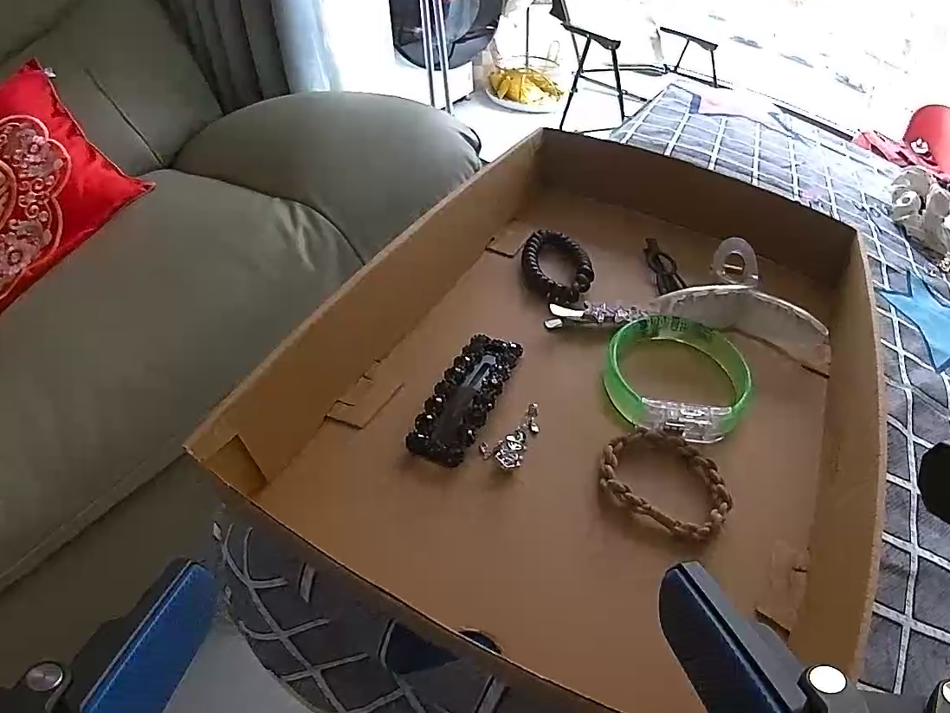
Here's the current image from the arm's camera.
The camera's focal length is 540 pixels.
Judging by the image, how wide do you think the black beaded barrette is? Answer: Approximately 30 mm
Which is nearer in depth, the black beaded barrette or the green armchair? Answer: The black beaded barrette
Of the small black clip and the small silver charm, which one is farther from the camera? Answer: The small black clip
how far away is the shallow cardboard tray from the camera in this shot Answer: Approximately 192 mm
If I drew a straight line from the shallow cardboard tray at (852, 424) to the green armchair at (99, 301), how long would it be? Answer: Approximately 634 mm
